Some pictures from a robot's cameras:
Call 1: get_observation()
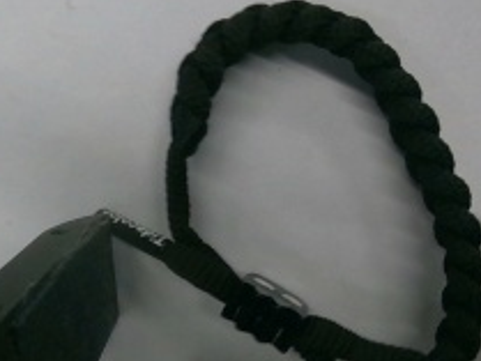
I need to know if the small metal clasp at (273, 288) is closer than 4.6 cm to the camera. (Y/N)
N
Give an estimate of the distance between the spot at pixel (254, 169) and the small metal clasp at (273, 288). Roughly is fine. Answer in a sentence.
That's roughly 3 cm.
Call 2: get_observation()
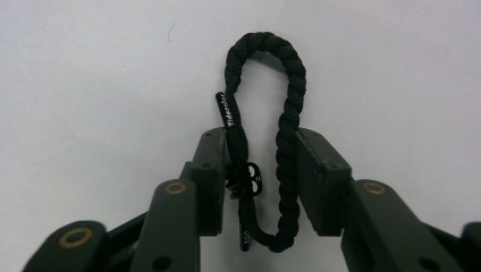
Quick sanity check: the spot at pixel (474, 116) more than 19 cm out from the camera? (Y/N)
N
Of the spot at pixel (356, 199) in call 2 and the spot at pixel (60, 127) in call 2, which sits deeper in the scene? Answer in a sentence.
It would be the spot at pixel (60, 127) in call 2.
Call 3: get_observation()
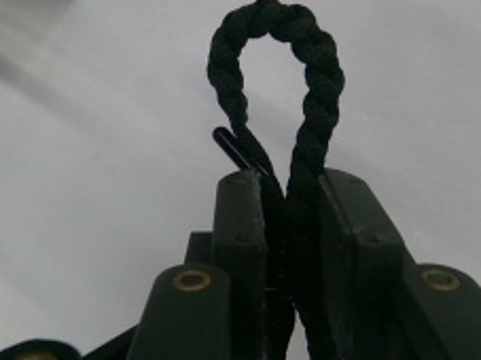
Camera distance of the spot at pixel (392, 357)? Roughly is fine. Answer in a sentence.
It's about 7 cm away.
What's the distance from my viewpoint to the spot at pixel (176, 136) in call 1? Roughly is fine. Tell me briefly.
Somewhere near 11 cm.
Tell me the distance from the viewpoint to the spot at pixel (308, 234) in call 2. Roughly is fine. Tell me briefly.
Estimated at 12 cm.
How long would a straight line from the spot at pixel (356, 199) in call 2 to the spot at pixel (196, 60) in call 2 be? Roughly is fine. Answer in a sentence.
It's about 9 cm.
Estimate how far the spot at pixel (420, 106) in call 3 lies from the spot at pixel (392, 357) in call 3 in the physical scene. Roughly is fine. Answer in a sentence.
It comes to 11 cm.
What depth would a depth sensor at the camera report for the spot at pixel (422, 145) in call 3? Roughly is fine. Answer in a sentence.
It's 16 cm away.
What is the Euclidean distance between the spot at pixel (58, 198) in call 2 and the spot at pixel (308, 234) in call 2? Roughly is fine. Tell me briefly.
Close to 12 cm.
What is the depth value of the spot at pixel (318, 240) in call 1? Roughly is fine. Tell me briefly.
11 cm.
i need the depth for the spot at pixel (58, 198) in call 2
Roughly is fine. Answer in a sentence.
The spot at pixel (58, 198) in call 2 sits about 11 cm away.
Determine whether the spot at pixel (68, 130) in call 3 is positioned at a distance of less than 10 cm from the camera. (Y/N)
N
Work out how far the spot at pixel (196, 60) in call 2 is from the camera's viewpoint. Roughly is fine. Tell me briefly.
Around 11 cm.
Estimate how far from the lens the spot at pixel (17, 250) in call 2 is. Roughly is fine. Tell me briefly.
Around 12 cm.
